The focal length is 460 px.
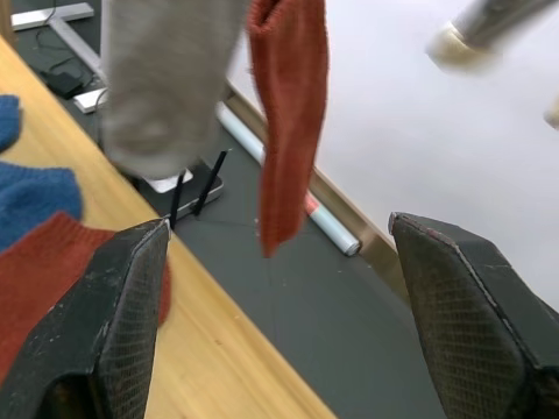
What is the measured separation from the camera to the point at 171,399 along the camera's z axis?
0.755 ft

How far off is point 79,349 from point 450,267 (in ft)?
0.197

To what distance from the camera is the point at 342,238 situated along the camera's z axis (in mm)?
1192

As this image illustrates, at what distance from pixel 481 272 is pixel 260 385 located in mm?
197

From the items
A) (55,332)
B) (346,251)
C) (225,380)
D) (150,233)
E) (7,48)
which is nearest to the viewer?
(55,332)

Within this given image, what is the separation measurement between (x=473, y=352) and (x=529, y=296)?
12 mm

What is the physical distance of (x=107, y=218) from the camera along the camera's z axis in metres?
0.293

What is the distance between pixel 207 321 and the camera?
263 mm

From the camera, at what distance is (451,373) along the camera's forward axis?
0.080 metres

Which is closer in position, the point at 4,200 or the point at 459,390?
the point at 459,390

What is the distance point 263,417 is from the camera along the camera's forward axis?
23.8 cm

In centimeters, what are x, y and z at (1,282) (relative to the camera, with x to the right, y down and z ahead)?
(-15.2, 4.0, 23.8)

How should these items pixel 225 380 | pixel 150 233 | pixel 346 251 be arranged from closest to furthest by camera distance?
pixel 150 233, pixel 225 380, pixel 346 251

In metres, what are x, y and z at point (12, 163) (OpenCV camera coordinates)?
(-0.186, -0.032, 0.299)

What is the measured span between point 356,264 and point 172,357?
39.22 inches

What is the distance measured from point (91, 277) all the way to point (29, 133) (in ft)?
0.987

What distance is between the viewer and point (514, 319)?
0.220ft

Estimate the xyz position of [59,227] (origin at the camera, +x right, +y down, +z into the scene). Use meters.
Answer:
(-0.133, 0.011, 0.267)

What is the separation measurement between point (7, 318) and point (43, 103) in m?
0.191

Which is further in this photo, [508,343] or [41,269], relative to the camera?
[41,269]

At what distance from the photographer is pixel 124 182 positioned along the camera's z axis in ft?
1.062

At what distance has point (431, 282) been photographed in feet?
0.291

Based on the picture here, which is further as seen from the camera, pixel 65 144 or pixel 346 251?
pixel 346 251
